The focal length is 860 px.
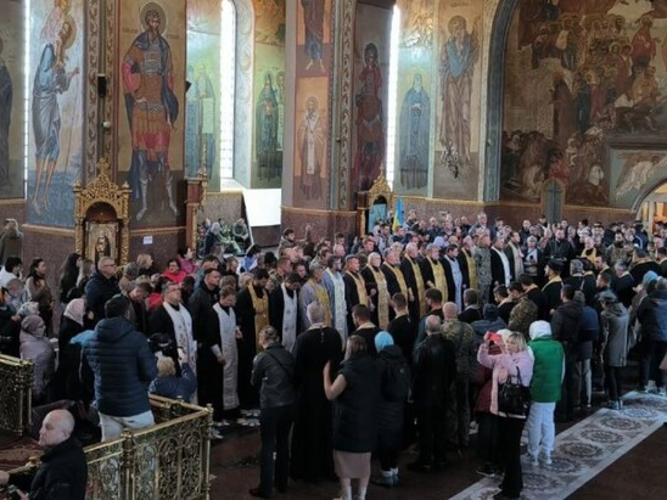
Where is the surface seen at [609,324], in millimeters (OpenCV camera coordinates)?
(3937, 1060, 12303)

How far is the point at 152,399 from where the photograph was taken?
8.24m

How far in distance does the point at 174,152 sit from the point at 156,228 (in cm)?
164

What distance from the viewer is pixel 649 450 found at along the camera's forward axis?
10623 mm

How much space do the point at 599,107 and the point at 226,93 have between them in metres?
12.6

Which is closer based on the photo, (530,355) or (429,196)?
(530,355)

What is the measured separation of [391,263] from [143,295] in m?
5.10

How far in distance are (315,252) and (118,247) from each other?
3847mm

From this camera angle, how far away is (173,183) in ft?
59.2

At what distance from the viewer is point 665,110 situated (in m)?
27.0

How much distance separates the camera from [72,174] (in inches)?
652

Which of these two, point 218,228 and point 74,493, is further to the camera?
point 218,228

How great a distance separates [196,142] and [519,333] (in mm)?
20843

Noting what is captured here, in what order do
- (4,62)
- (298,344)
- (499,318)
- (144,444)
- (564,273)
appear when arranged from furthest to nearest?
1. (4,62)
2. (564,273)
3. (499,318)
4. (298,344)
5. (144,444)

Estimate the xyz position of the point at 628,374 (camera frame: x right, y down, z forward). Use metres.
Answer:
(4.99, 2.10, 14.56)

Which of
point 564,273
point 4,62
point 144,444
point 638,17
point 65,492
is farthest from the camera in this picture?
point 638,17

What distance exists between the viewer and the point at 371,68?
2350 centimetres

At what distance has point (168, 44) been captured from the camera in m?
17.5

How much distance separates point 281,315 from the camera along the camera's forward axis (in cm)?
1181

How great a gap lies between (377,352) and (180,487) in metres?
2.24

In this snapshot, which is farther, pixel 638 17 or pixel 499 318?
pixel 638 17

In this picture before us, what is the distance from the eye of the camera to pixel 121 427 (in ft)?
24.9

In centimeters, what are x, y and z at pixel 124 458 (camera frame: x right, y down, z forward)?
(-167, 166, 694)
